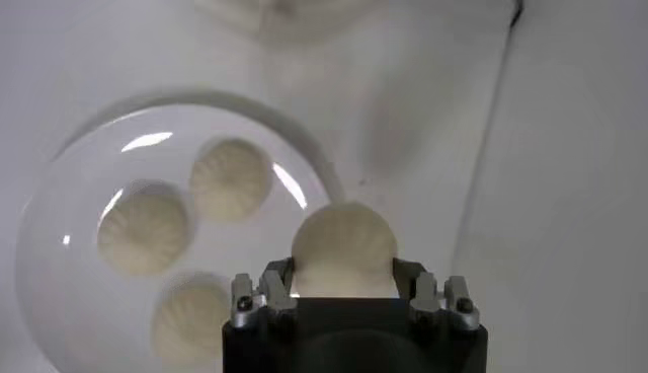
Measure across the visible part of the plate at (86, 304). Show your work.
Real size ≈ 33.7 cm
Edges: (38, 344), (255, 121)
Apparent size = √((255 − 38)² + (344 − 121)²) = 311 px
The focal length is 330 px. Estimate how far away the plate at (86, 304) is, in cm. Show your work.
Distance from the camera = focal length × real size / apparent size = 330 × 33.7 / 311 = 35.8 cm
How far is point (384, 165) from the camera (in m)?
0.455
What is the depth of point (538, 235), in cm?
34.6
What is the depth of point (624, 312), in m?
0.254
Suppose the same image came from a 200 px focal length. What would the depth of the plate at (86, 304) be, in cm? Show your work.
Distance from the camera = focal length × real size / apparent size = 200 × 33.7 / 311 = 21.7 cm
